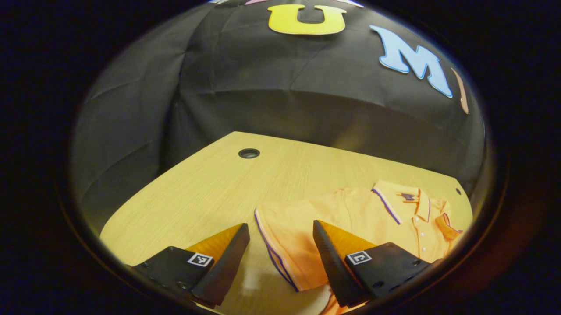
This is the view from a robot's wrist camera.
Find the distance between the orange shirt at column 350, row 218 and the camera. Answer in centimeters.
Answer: ~18.3 centimeters
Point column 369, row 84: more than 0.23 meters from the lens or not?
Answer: yes
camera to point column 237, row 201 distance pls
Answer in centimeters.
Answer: ~19.5 centimeters
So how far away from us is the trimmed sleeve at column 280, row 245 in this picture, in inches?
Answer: ~5.5 inches
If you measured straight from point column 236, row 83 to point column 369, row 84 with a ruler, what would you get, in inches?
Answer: ~18.7 inches
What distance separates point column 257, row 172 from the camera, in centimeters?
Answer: ~27.2 centimeters
